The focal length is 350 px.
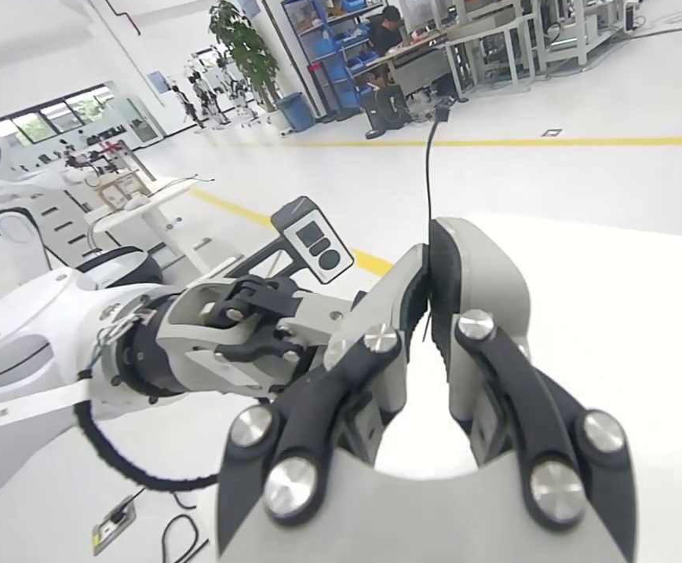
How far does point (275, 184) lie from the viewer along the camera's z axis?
157.25 inches

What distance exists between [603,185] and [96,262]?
3229mm

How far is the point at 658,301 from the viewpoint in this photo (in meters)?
0.33

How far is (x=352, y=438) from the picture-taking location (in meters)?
0.08

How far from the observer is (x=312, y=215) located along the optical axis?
0.27 m

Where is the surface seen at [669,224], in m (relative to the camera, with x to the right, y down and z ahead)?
(1.349, -0.223, 1.141)

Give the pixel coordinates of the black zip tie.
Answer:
(428,166)

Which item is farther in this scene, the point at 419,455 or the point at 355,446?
the point at 419,455

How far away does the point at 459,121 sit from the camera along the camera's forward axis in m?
3.20

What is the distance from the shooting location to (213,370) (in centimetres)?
21.5

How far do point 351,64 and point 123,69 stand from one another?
162.79 inches

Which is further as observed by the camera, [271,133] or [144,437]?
[271,133]

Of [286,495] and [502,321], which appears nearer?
[286,495]

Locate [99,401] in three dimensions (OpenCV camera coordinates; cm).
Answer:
(-12.6, 6.3, 24.2)

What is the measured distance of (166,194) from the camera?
2.46m

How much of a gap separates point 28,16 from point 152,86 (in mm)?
1502

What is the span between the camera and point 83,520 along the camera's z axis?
62.55 inches

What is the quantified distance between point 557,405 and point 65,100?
7.83 metres
